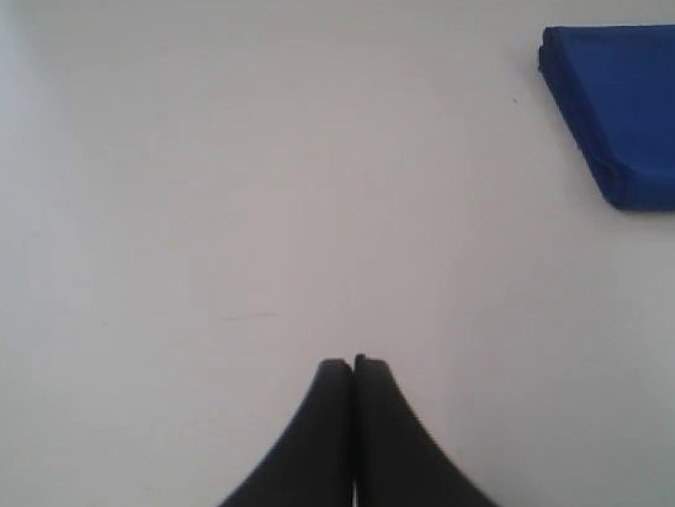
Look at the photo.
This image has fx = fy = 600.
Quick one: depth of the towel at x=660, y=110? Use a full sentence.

The distance from the camera to the towel at x=660, y=110 is 35.7 cm.

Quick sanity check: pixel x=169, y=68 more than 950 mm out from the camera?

no

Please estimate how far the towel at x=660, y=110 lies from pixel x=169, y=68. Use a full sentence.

The estimated distance from pixel x=169, y=68 to the towel at x=660, y=110 is 32.8 cm.

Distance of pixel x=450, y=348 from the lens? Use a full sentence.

Pixel x=450, y=348 lies at roughly 26.3 cm from the camera.

